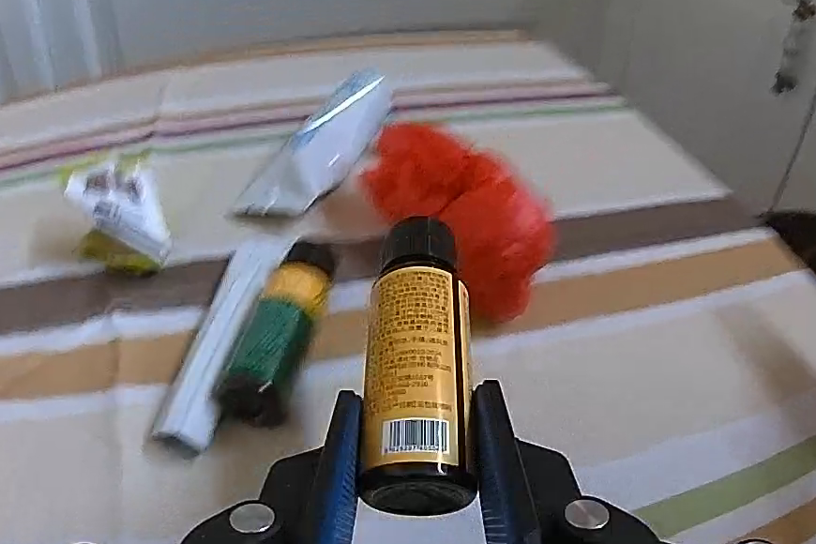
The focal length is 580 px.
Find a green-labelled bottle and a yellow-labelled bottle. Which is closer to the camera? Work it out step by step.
Green-labelled bottle: at (279, 340), depth: about 16.9 cm
Yellow-labelled bottle: at (415, 368), depth: about 11.3 cm
Depths: 11.3 < 16.9
Closer to the camera: yellow-labelled bottle
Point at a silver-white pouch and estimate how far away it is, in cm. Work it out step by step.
Pixel: (321, 157)
Edges: (294, 133), (344, 179)
Apparent size = sqrt((344 - 294)^2 + (179 - 133)^2) = 68 px
Physical size: about 3.2 cm
Depth = focal length * physical size / apparent size = 580 * 3.2 / 68 = 27.3 cm
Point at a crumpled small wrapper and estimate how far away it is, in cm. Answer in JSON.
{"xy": [119, 218], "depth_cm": 20.4}
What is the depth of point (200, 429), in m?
0.154
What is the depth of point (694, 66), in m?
0.675
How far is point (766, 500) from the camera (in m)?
0.147
